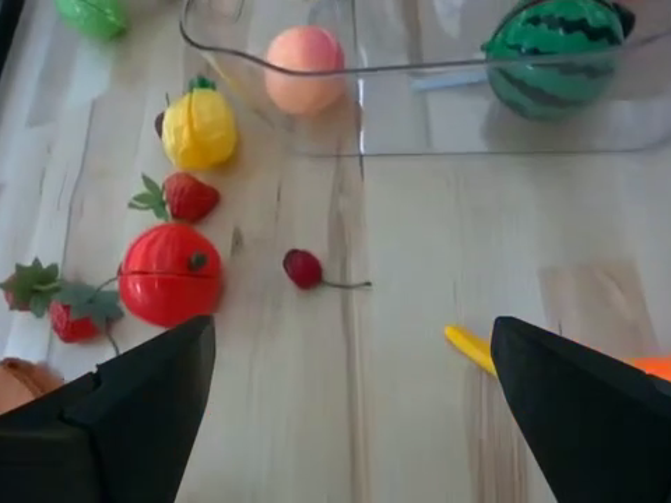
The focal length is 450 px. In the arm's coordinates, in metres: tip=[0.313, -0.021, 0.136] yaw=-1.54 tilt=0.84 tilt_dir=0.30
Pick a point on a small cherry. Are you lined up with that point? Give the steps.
Small cherry: at (304, 270)
Where the gripper would land if lowered straight down: (413, 407)
Error right in the picture ≈ -0.052 m
Error up in the picture ≈ 0.073 m
Picture right, in the arm's axes = (cos(yaw), sin(yaw)) = (cos(-1.54), sin(-1.54)) = (0.031, -1.000)
Picture up, in the arm's axes = (-sin(yaw), cos(yaw)) = (1.000, 0.031)
Move = error right × picture right + error up × picture up = -0.052 × (0.031, -1.000) + 0.073 × (1.000, 0.031) = (0.071, 0.054) m
New position = tip + move = (0.313, -0.021) + (0.071, 0.054) = (0.384, 0.033) m
Length of the move = √(0.071² + 0.054²) = 0.089 m
Lined up (within 0.02 m)? 0.089 ≥ 0.02, so no
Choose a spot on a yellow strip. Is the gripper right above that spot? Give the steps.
Yellow strip: at (467, 347)
Where the gripper would land if lowered straight down: (413, 407)
Error right in the picture ≈ 0.030 m
Error up in the picture ≈ 0.026 m
Picture right, in the arm's axes = (cos(yaw), sin(yaw)) = (cos(-1.54), sin(-1.54)) = (0.031, -1.000)
Picture up, in the arm's axes = (-sin(yaw), cos(yaw)) = (1.000, 0.031)
Move = error right × picture right + error up × picture up = 0.030 × (0.031, -1.000) + 0.026 × (1.000, 0.031) = (0.027, -0.029) m
New position = tip + move = (0.313, -0.021) + (0.027, -0.029) = (0.340, -0.050) m
Length of the move = √(0.027² + (-0.029)²) = 0.040 m
Lined up (within 0.02 m)? 0.040 ≥ 0.02, so no
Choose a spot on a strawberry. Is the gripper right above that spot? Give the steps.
Strawberry: at (188, 197)
Where the gripper would land if lowered straight down: (413, 407)
Error right in the picture ≈ -0.128 m
Error up in the picture ≈ 0.130 m
Picture right, in the arm's axes = (cos(yaw), sin(yaw)) = (cos(-1.54), sin(-1.54)) = (0.031, -1.000)
Picture up, in the arm's axes = (-sin(yaw), cos(yaw)) = (1.000, 0.031)
Move = error right × picture right + error up × picture up = -0.128 × (0.031, -1.000) + 0.130 × (1.000, 0.031) = (0.126, 0.132) m
New position = tip + move = (0.313, -0.021) + (0.126, 0.132) = (0.439, 0.111) m
Length of the move = √(0.126² + 0.132²) = 0.182 m
Lined up (within 0.02 m)? 0.182 ≥ 0.02, so no
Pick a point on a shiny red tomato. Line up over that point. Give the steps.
Shiny red tomato: at (172, 273)
Where the gripper would land if lowered straight down: (413, 407)
Error right in the picture ≈ -0.117 m
Error up in the picture ≈ 0.068 m
Picture right, in the arm's axes = (cos(yaw), sin(yaw)) = (cos(-1.54), sin(-1.54)) = (0.031, -1.000)
Picture up, in the arm's axes = (-sin(yaw), cos(yaw)) = (1.000, 0.031)
Move = error right × picture right + error up × picture up = -0.117 × (0.031, -1.000) + 0.068 × (1.000, 0.031) = (0.064, 0.119) m
New position = tip + move = (0.313, -0.021) + (0.064, 0.119) = (0.377, 0.098) m
Length of the move = √(0.064² + 0.119²) = 0.135 m
Lined up before the move (within 0.02 m)? 0.135 ≥ 0.02, so no
